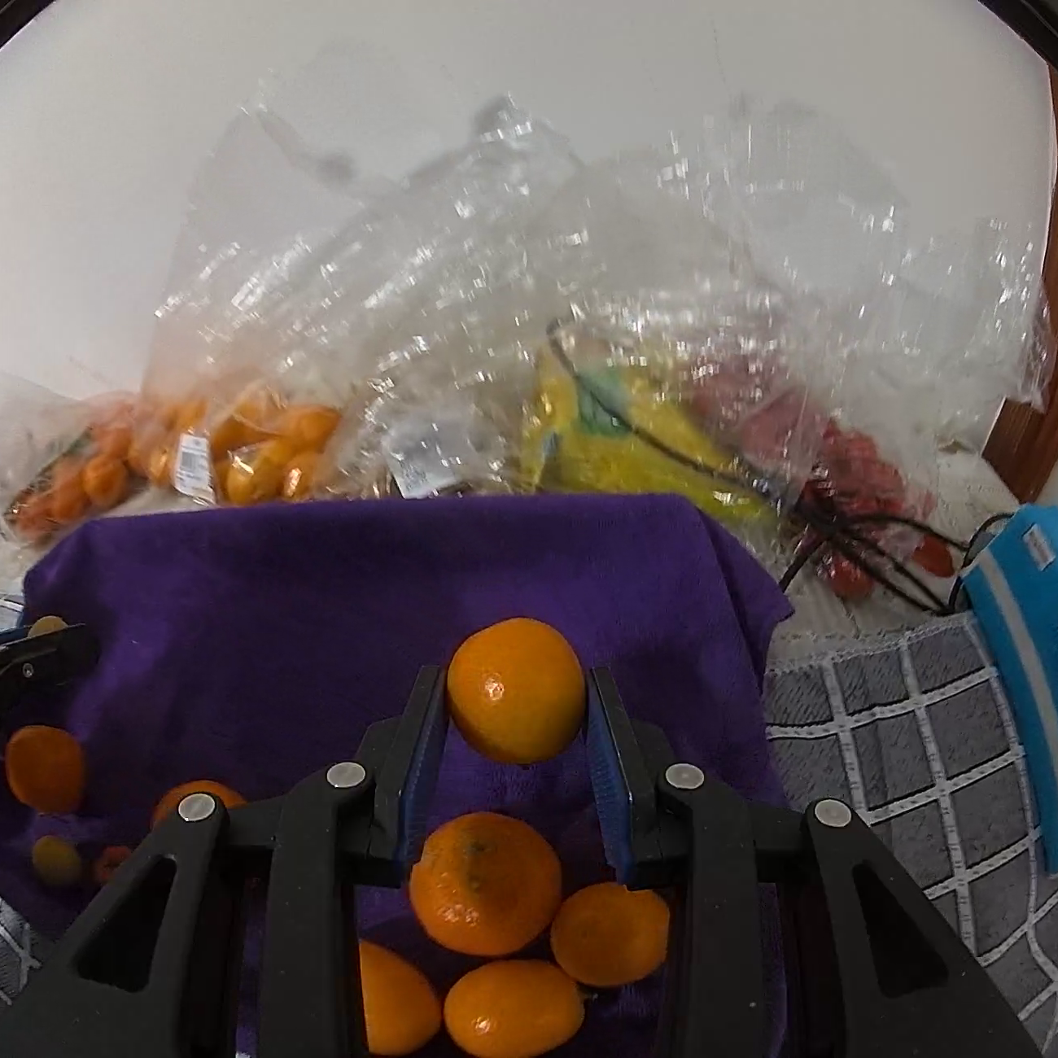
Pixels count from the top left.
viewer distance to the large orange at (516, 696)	10.3cm
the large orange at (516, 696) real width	3.1cm
